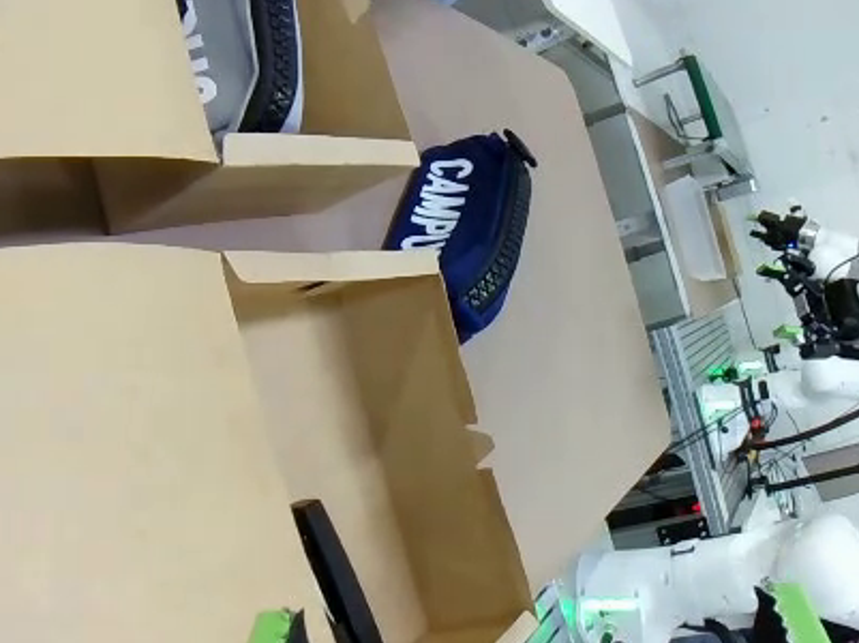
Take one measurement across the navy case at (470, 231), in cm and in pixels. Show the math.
Physical span: about 10.8 cm
Edge pixels: (396, 208), (521, 248)
Span in pixels = sqrt((521 - 396)^2 + (248 - 208)^2) = 131 px
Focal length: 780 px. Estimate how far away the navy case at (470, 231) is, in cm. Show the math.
Depth = focal length * physical span / span in pixels = 780 * 10.8 / 131 = 64.3 cm
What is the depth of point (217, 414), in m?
0.270
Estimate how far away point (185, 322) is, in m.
0.263
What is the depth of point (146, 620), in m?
0.208
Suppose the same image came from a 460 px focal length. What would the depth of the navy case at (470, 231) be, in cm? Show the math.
Depth = focal length * physical span / span in pixels = 460 * 10.8 / 131 = 37.9 cm
